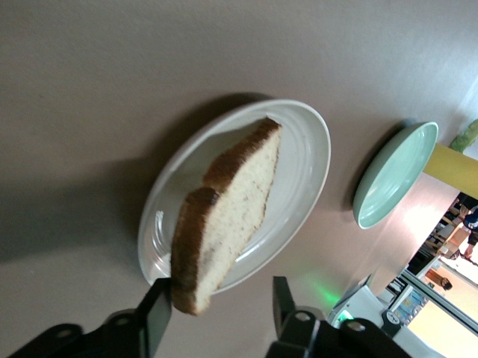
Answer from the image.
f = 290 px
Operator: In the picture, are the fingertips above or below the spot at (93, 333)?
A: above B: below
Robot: A: above
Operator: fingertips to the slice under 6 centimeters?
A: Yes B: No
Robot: A: Yes
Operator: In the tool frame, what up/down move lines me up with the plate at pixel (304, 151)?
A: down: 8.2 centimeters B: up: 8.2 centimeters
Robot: B: up: 8.2 centimeters
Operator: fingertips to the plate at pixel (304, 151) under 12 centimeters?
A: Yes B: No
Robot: B: No
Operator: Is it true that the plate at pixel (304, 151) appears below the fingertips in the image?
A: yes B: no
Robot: B: no
